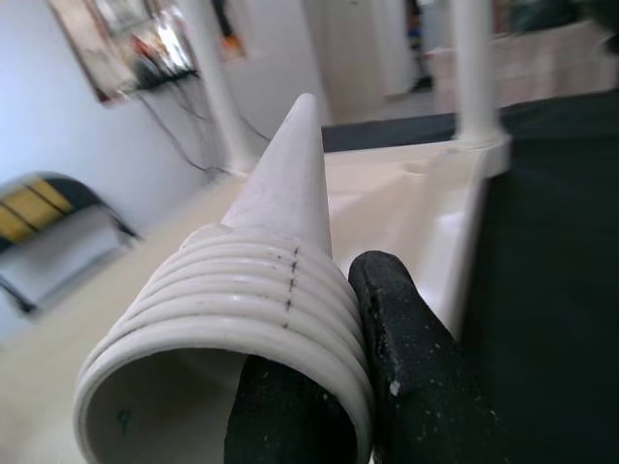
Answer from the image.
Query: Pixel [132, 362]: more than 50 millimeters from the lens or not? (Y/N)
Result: Y.
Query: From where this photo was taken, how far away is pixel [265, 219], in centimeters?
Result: 9.5 centimeters.
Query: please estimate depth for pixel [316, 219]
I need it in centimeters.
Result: 10.8 centimeters.
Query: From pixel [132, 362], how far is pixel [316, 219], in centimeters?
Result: 5.8 centimeters.
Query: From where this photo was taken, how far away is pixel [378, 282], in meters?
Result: 0.074 meters.
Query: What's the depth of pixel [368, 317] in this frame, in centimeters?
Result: 6.9 centimeters.
